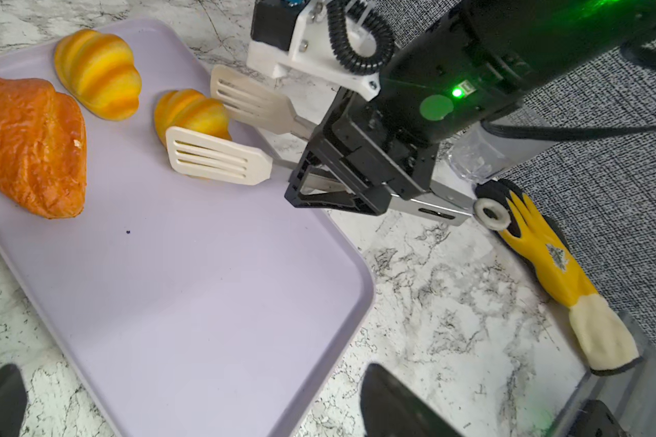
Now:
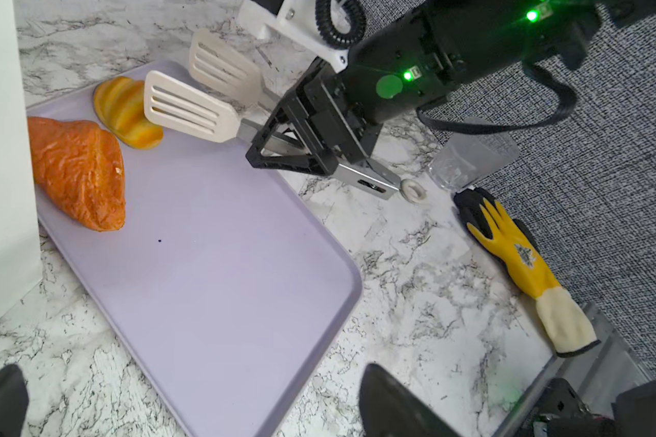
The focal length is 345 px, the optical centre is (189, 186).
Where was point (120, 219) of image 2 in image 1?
[77, 204]
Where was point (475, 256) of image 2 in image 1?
[499, 257]
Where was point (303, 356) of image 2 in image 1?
[301, 377]
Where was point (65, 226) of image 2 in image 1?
[3, 210]
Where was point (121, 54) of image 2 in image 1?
[94, 8]
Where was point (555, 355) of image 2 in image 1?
[589, 373]
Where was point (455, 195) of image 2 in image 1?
[477, 187]
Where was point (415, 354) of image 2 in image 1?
[433, 373]
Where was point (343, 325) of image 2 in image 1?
[351, 338]
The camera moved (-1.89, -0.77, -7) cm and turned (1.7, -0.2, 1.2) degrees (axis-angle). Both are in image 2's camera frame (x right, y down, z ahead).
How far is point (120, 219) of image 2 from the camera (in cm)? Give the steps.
Match in image 1: (77, 204)
Lens distortion: small
Without the rotation = (77, 204) rotated by (-1.7, 0.2, -1.2) degrees = (79, 217)
Parallax in x = 79 − 120 = -41 px
Pixels from centre = 79 − 189 = -110 px
Depth = (focal length × move right − pixels from centre × move ahead) ÷ parallax = (345 × (-1.89) − (-110) × (-7)) ÷ (-41) = (-652.05 − 770) ÷ (-41) = -1422.05 ÷ (-41) = 34.7 cm
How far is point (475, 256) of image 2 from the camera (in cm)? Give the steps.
Match in image 1: (499, 257)
Lens distortion: small
Without the rotation = (499, 257) rotated by (-1.7, 0.2, -1.2) degrees = (505, 261)
Parallax in x = 505 − 475 = 30 px
Pixels from centre = 505 − 189 = 316 px
Depth = (focal length × move right − pixels from centre × move ahead) ÷ parallax = (345 × (-1.89) − 316 × (-7)) ÷ 30 = (-652.05 − (-2212)) ÷ 30 = 1559.95 ÷ 30 = 52.0 cm
